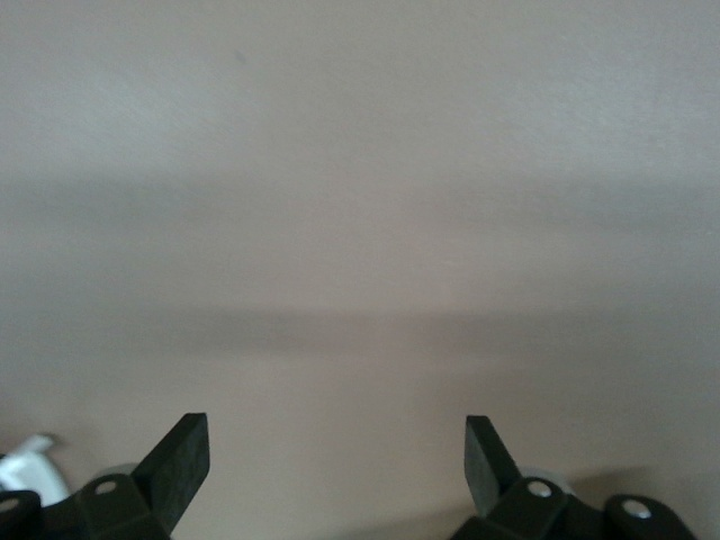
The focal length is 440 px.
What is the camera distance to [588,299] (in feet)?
0.940

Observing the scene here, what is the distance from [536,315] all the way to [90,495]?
0.262 m

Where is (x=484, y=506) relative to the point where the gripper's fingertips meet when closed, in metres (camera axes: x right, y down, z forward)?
(0.045, 0.004, -0.040)

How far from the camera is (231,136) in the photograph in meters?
0.266

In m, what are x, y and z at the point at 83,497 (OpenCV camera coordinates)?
(-0.065, 0.052, 0.100)

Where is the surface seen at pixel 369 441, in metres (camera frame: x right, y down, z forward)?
(0.004, 0.122, 0.319)

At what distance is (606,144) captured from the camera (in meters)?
0.261

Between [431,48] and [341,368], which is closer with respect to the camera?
[431,48]

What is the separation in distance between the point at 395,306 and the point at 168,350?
0.162m

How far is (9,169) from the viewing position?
0.275 m

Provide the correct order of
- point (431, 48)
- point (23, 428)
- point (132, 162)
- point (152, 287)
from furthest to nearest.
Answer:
point (23, 428)
point (152, 287)
point (132, 162)
point (431, 48)

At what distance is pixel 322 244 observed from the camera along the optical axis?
0.282m

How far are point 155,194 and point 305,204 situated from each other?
9.6 centimetres

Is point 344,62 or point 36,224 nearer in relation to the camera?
point 344,62

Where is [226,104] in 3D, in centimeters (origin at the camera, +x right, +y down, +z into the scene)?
(-8.2, -10.3, 26.1)

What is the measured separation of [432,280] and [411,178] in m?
0.067

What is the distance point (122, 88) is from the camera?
0.261 metres

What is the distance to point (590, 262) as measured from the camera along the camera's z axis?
0.280 metres

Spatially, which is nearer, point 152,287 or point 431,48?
point 431,48

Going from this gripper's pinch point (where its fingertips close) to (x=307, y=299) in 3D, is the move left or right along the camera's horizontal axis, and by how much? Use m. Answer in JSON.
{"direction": "left", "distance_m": 0.027}

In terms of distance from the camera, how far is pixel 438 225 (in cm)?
27.7

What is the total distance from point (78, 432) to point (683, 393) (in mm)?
441

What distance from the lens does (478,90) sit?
0.255m

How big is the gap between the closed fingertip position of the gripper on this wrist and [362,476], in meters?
0.186

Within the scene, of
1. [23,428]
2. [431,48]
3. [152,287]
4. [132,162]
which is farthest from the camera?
[23,428]

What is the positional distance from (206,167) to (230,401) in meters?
0.164

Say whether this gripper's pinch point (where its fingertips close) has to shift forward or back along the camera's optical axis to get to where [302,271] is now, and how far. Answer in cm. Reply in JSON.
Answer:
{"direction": "forward", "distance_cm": 12.3}
